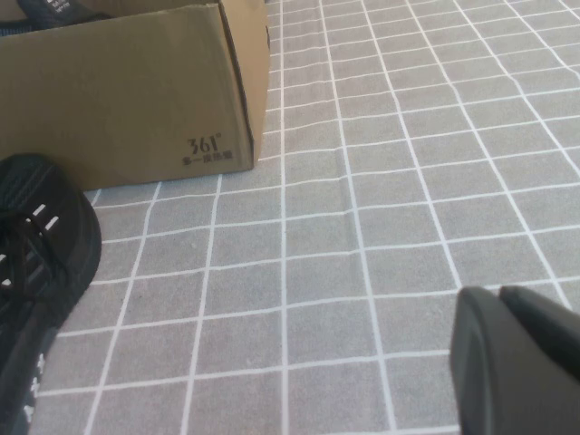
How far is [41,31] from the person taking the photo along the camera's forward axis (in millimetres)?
341

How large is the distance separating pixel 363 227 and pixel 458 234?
0.185 ft

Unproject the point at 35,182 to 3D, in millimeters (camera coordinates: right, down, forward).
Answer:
(-162, -27, 360)

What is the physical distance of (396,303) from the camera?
294 mm

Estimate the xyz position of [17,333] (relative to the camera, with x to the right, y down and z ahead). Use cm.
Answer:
(-13.6, 5.6, 28.2)

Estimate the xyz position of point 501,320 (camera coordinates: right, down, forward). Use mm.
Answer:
(38, 17, 96)

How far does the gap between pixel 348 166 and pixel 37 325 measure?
0.229m

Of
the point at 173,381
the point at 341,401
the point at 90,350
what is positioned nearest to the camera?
the point at 341,401

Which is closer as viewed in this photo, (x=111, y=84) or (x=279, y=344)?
(x=279, y=344)

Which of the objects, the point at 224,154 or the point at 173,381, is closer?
the point at 173,381

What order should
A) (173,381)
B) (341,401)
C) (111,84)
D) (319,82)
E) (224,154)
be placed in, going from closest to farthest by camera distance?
1. (341,401)
2. (173,381)
3. (111,84)
4. (224,154)
5. (319,82)

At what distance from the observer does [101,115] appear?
0.380 metres

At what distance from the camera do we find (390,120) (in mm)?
437

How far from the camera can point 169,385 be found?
0.276 metres

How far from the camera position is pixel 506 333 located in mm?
91

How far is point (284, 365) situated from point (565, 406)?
0.217 m

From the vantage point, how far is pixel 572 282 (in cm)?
28.8

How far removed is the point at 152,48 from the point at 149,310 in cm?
16.5

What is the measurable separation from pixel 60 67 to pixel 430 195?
0.255 meters

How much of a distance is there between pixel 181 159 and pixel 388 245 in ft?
0.557

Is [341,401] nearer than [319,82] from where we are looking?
Yes

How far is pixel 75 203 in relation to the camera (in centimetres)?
36.6

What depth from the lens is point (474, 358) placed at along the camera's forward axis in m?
0.089
